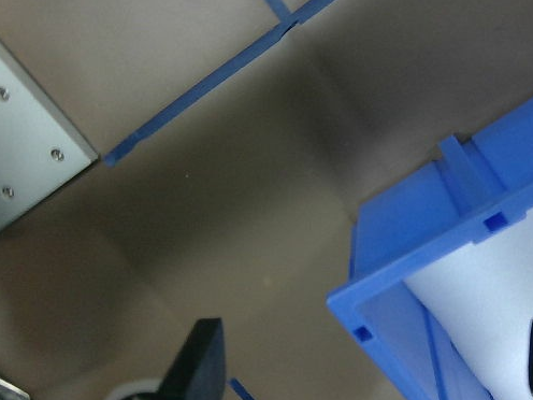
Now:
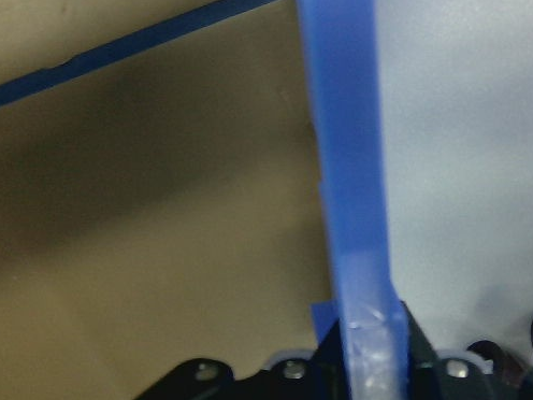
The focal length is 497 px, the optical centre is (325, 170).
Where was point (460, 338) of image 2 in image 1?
on the gripper
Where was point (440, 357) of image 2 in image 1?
on the gripper
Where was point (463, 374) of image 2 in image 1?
on the gripper
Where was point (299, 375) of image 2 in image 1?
on the gripper
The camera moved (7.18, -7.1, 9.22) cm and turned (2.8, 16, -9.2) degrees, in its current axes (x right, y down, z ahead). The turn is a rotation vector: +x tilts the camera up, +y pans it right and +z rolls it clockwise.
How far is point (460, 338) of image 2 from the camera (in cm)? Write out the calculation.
In image 1: it moves with the camera, so can't triangulate
Depth ≈ 12.7 cm
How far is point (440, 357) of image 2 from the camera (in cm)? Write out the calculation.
In image 1: it moves with the camera, so can't triangulate
Depth ≈ 12.1 cm
